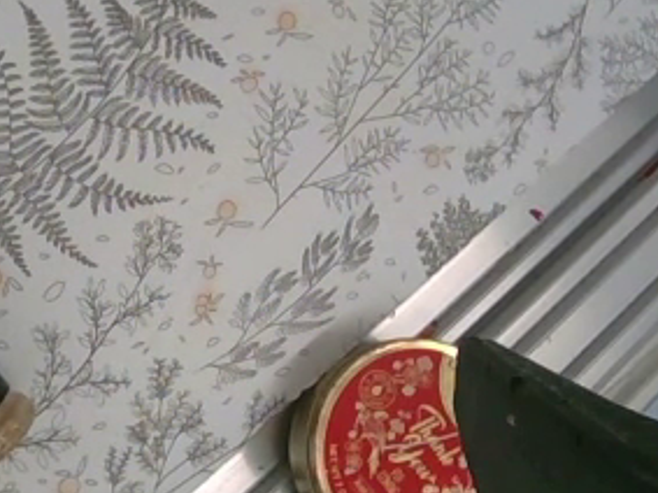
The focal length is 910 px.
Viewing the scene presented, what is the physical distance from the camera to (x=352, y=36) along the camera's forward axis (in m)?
0.424

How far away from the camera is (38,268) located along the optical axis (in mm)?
361

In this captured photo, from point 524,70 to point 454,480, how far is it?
0.201 m

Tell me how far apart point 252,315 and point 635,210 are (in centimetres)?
22.2

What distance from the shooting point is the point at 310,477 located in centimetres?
39.5

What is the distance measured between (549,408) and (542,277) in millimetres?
367

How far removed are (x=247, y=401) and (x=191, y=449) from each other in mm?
33

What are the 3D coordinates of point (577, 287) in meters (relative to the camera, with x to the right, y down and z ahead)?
(0.123, 0.021, 0.491)

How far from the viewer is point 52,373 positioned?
36.6 centimetres

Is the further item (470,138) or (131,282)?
(470,138)

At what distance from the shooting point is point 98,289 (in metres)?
0.374

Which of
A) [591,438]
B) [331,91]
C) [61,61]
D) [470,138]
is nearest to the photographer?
[591,438]

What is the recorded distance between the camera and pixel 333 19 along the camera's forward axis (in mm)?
420

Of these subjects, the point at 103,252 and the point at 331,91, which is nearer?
the point at 103,252

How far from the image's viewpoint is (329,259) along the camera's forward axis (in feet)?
1.390

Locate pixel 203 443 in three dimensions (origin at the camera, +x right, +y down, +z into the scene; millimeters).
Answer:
(-56, 87, 399)

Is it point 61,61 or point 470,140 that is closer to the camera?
point 61,61

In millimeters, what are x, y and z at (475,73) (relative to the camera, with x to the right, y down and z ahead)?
(68, -83, 456)

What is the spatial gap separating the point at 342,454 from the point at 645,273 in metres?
0.209

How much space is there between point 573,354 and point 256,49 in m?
0.227

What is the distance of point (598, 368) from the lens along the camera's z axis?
1.638 ft

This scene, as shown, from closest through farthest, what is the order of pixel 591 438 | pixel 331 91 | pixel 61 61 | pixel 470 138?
pixel 591 438, pixel 61 61, pixel 331 91, pixel 470 138

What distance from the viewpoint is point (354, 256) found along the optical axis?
430 millimetres
